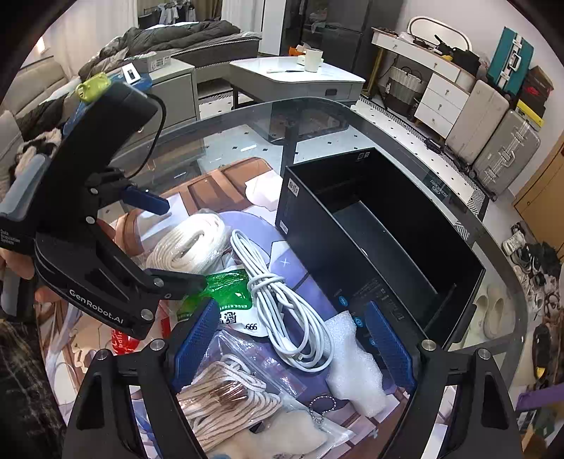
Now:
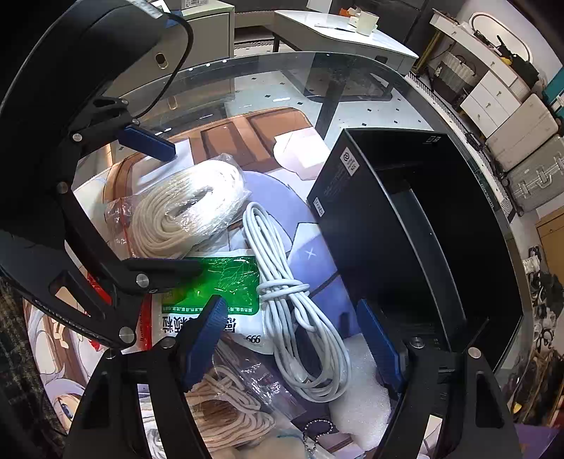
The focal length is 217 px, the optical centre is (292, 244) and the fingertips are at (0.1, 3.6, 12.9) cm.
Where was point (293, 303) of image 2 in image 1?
[274, 290]
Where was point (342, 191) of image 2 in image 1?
[295, 211]
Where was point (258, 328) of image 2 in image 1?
[254, 318]
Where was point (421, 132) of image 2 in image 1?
[350, 153]
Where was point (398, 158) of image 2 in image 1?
[339, 178]
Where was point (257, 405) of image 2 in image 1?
[263, 385]
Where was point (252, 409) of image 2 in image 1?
[260, 387]
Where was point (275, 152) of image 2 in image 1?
[247, 194]
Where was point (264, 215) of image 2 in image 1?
[246, 239]
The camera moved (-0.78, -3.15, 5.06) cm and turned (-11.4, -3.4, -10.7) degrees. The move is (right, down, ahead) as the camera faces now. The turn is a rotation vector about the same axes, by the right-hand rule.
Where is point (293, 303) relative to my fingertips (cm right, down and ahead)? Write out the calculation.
Match in image 1: (274, 290)
Lens distortion: small
Without the rotation = (274, 290) rotated by (11.4, 3.4, 10.7) degrees = (283, 243)
Parallax in y = 243 - 303 = -60 px
Pixels from centre = 243 - 244 = -1 px
Depth = (focal length · move down - pixels from centre · move ahead) / parallax = (217 · (-3.15) - (-1) · 5.06) / (-60) = (-683.55 - (-5.06)) / (-60) = -678.49 / (-60) = 11.3 cm
Right of the camera = (x - centre x) · depth / focal length = (293 - 292) · 11.3 / 217 = 0.1 cm
Down from the camera = (y - centre y) · depth / focal length = (303 - 244) · 11.3 / 217 = 3.1 cm
Offset = (right, down, depth) - fingertips = (0.1, 3.1, 11.3) - (0.1, 3.6, 12.9) = (0.0, -0.5, -1.6) cm
Would closing now pinch that exact spot? yes
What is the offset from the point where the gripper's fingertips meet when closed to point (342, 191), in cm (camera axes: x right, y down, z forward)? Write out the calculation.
Match in image 1: (295, 211)
Lens distortion: small
Without the rotation = (295, 211) rotated by (11.4, 3.4, 10.7) degrees = (319, 167)
Parallax in y = 167 - 191 = -24 px
Pixels from centre = 167 - 244 = -77 px
Depth = (focal length · move down - pixels from centre · move ahead) / parallax = (217 · (-3.15) - (-77) · 5.06) / (-24) = (-683.55 - (-389.62)) / (-24) = -293.93 / (-24) = 12.2 cm
Right of the camera = (x - centre x) · depth / focal length = (342 - 292) · 12.2 / 217 = 2.8 cm
Down from the camera = (y - centre y) · depth / focal length = (191 - 244) · 12.2 / 217 = -3.0 cm
Offset = (right, down, depth) - fingertips = (2.8, -3.0, 12.2) - (0.1, 3.6, 12.9) = (2.7, -6.6, -0.7) cm
Would closing now pinch that exact spot? no
